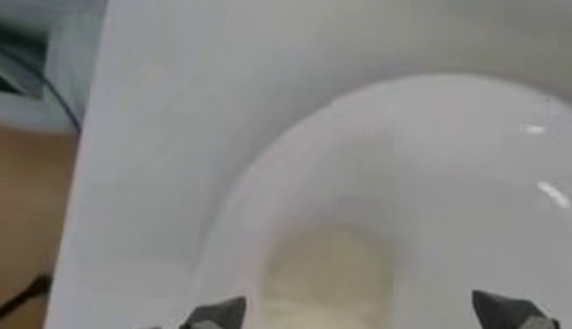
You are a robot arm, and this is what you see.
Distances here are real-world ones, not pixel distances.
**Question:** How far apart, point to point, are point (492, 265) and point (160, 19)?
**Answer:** 10.4in or so.

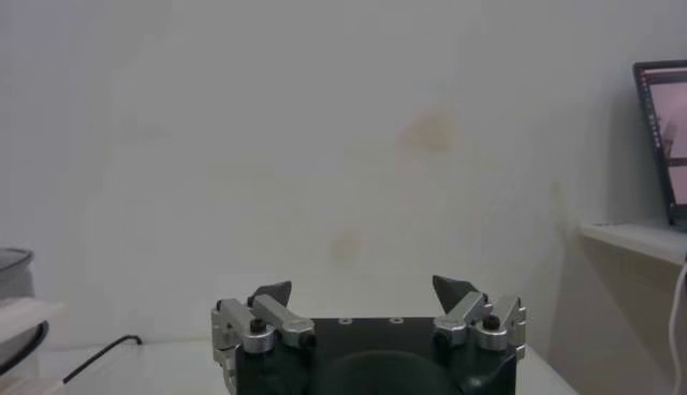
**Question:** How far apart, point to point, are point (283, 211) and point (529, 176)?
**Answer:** 16.3in or so.

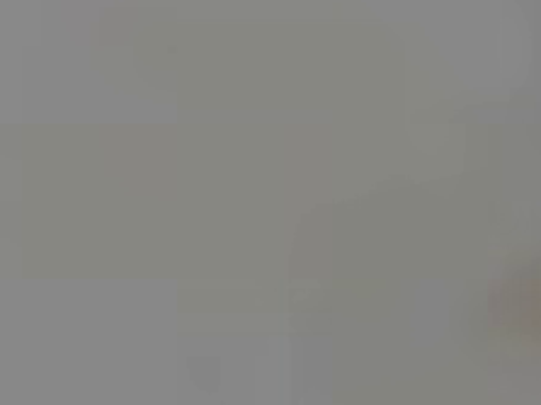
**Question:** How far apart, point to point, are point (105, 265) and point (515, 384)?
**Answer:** 10.3in or so.

